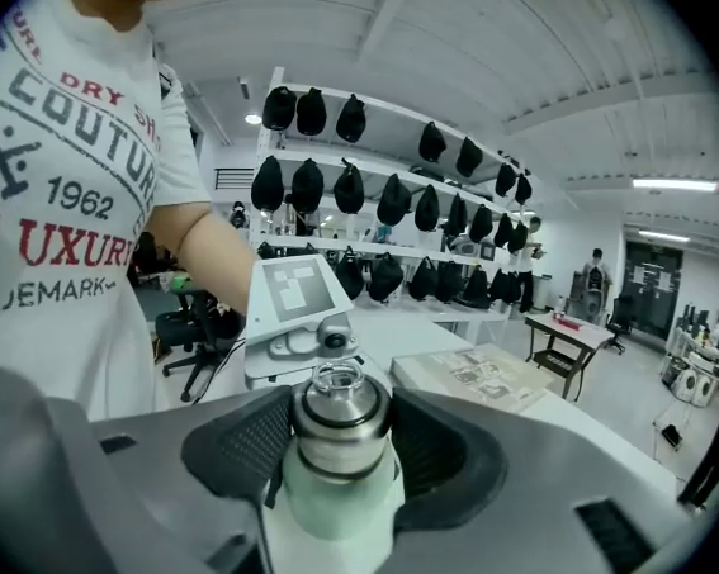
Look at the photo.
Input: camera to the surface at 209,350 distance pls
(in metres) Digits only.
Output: 1.222
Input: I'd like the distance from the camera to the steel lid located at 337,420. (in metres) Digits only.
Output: 0.071
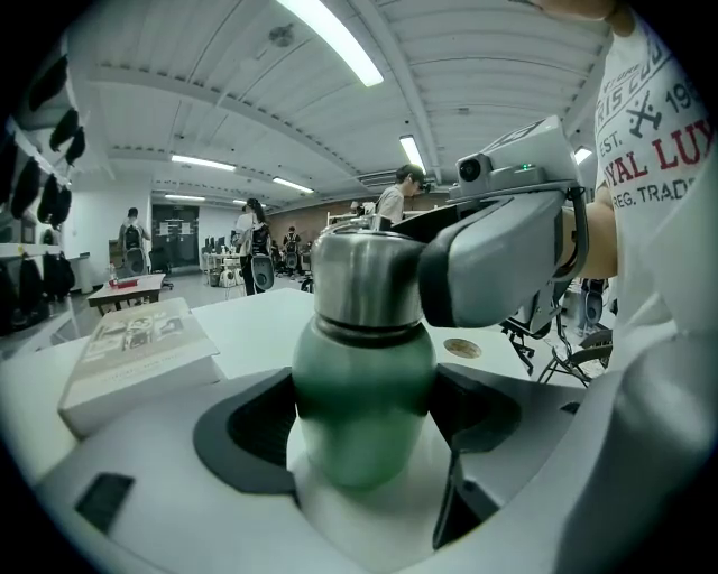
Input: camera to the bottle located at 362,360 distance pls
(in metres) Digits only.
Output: 0.069
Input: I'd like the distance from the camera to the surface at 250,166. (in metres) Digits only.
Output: 3.047
